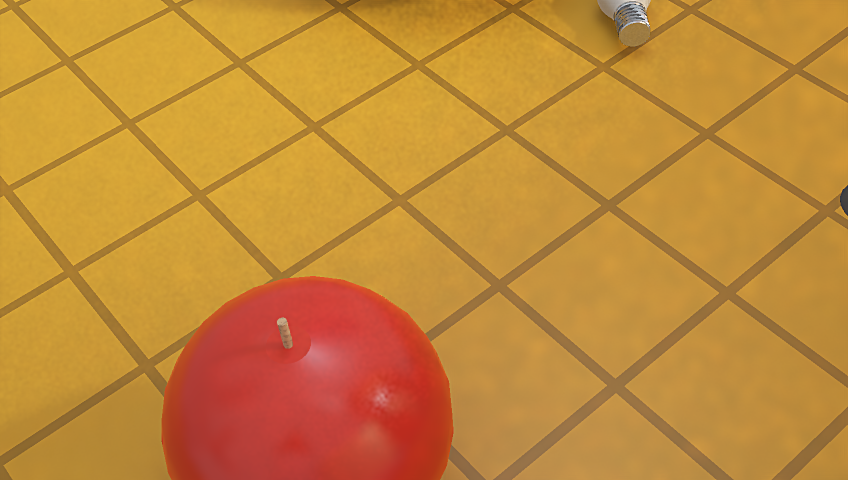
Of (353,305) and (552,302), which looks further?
(552,302)

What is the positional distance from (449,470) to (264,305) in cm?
8.8

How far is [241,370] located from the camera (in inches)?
10.33

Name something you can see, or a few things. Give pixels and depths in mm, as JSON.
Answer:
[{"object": "bulb", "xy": [628, 19], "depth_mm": 433}]

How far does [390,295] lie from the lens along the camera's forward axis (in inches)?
14.51

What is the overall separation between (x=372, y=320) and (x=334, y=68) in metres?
0.203

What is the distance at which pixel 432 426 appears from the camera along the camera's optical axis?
272mm

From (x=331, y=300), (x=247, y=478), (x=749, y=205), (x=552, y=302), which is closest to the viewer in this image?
(x=247, y=478)

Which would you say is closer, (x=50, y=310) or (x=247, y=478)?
(x=247, y=478)

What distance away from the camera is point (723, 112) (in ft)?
1.375

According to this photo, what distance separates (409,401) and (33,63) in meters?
0.292

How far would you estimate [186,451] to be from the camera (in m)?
0.265

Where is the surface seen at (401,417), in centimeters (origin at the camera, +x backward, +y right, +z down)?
(-26.4, -0.6, 4.6)

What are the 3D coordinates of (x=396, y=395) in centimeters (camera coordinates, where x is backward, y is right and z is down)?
(-26.5, -0.7, 4.0)

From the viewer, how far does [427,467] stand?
0.893 ft

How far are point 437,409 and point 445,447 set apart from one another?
12mm

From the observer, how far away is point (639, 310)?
0.358 meters

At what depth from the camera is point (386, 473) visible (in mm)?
261
